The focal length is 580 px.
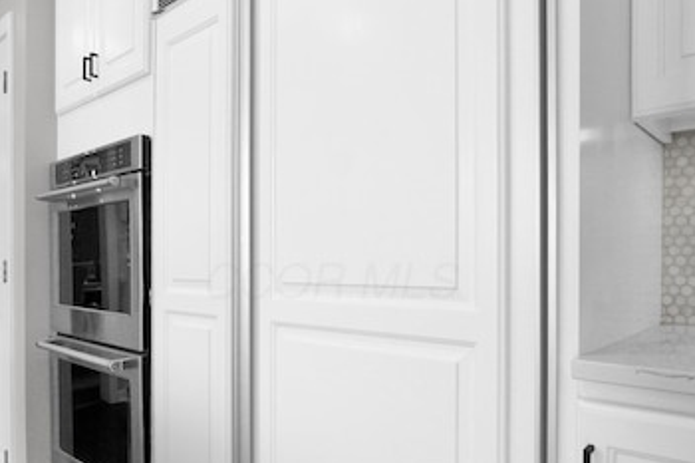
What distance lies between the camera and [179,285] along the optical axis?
175 centimetres

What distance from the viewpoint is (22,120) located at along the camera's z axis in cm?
252

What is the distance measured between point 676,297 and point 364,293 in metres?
0.71

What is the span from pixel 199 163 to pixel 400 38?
2.43 feet

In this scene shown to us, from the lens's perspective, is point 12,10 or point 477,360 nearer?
point 477,360

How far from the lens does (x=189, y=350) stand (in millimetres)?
1691

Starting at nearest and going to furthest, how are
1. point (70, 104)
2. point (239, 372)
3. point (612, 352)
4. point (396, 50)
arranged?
point (612, 352), point (396, 50), point (239, 372), point (70, 104)

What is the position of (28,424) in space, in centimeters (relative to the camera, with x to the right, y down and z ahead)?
(-136, 83, 240)

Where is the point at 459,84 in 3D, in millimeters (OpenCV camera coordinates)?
(204, -264, 1105)

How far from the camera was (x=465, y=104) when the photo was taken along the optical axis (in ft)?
3.59

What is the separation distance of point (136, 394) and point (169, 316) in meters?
0.32

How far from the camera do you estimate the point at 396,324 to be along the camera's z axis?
117 cm

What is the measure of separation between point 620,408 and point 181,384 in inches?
48.8

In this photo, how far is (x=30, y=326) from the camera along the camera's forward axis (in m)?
2.43

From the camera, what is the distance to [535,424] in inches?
38.5

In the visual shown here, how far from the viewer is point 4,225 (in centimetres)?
262

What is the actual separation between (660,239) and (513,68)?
61 centimetres

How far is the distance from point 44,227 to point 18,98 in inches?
22.1

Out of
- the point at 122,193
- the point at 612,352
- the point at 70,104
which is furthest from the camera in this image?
the point at 70,104

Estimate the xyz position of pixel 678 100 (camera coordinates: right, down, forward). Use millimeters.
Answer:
(598, -233, 1103)

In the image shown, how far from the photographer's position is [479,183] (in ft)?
3.50

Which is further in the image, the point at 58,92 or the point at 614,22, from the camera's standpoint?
the point at 58,92

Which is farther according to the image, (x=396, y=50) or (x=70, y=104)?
(x=70, y=104)
